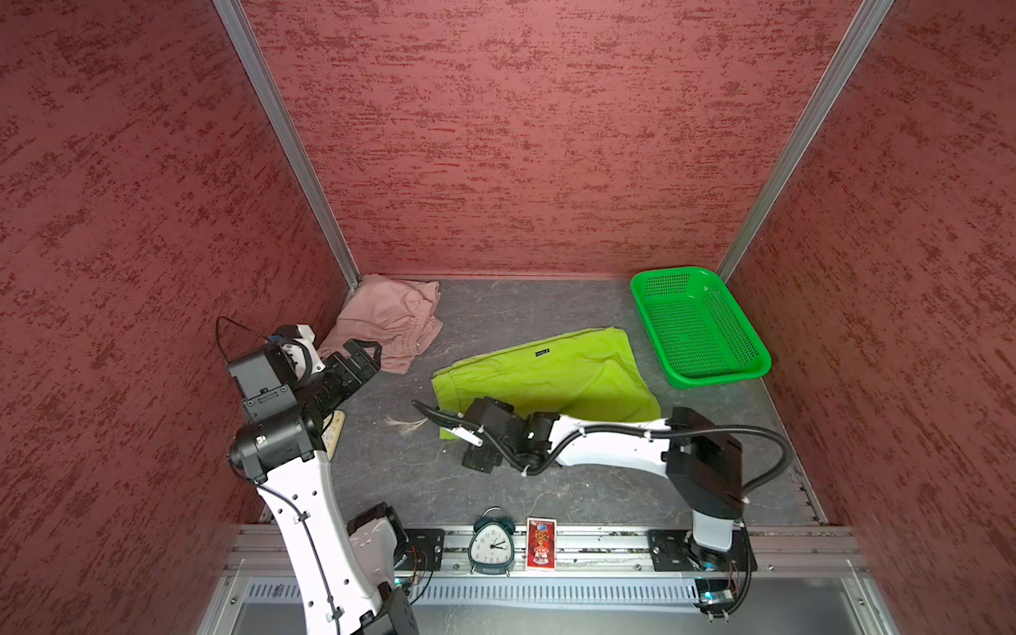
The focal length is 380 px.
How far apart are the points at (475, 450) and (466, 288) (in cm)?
59.8
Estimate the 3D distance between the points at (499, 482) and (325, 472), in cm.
48.3
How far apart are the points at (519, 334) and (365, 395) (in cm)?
43.8
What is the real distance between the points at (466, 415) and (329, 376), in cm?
22.6
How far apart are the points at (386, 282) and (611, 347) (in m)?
0.680
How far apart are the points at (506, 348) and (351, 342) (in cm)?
51.9
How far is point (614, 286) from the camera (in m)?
1.230
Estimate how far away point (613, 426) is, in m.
0.533
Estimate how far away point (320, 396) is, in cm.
53.3
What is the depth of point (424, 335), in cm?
106.6
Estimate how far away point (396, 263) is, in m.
1.229
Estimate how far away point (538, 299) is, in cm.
118.5
